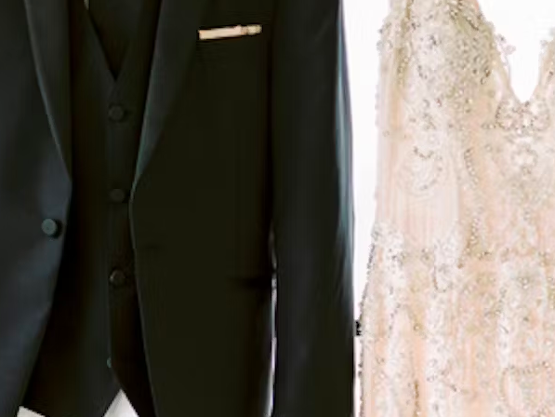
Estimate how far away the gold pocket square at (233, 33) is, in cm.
179.9
